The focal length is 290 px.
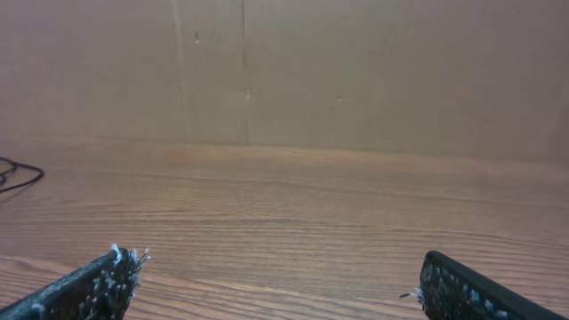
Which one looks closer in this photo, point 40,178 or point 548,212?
point 548,212

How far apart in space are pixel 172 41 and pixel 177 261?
44.4cm

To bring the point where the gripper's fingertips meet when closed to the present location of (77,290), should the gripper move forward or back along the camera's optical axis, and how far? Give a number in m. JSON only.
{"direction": "back", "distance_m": 0.027}

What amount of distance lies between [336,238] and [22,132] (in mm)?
832

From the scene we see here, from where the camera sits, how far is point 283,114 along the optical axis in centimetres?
61.6

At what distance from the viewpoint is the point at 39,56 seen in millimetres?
640

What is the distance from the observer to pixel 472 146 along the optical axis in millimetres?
589

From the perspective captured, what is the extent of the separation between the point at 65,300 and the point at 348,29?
1.850 ft

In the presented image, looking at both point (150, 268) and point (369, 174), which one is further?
point (369, 174)

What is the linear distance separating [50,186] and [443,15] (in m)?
0.745

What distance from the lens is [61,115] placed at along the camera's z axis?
70.2 cm

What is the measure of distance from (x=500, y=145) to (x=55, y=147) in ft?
3.150

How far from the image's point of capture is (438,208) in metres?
0.435

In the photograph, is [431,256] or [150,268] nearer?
[431,256]

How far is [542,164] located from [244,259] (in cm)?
60.9

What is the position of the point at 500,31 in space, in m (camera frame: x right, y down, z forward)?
(0.380, -0.222, 0.498)

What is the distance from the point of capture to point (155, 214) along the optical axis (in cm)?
42.3

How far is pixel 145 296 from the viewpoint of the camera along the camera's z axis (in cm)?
29.8

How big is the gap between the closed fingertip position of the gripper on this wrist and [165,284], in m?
0.271

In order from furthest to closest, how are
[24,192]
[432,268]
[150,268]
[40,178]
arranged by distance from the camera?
[40,178] → [24,192] → [150,268] → [432,268]

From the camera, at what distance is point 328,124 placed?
0.612 meters

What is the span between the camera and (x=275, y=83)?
0.590m

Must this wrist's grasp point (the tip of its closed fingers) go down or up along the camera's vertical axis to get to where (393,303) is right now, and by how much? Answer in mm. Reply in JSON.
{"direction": "down", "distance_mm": 112}

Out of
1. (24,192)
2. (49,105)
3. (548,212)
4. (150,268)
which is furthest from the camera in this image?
(49,105)

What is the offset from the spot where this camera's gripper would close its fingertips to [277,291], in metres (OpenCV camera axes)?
(-0.004, 0.106, 0.210)

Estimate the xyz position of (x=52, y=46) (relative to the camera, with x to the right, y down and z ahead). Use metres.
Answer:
(-0.504, -0.246, 0.625)

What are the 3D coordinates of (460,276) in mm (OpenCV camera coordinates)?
(48, 32, 77)
